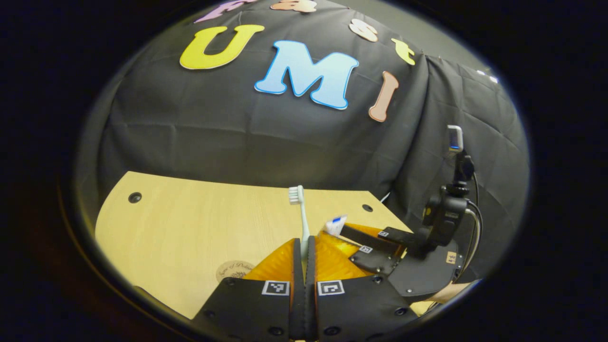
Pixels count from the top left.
the round coaster located at x=232, y=271 depth value:
24.2 centimetres
the round coaster located at x=232, y=271 to the spot at pixel x=265, y=138 straight line:
56.4 centimetres
Euclidean distance the white toothbrush located at x=305, y=230 to the light wooden desk located at x=189, y=223:
36.6 centimetres
camera depth of the light wooden desk located at x=189, y=223:
31.3 centimetres
the spot at pixel x=393, y=212 ↔ the spot at pixel x=393, y=153 distance:
44.6 centimetres
the white toothbrush located at x=305, y=230 depth estimate:
15.4 centimetres
farthest of the spot at pixel x=254, y=181 and the spot at pixel x=211, y=138:
the spot at pixel x=254, y=181
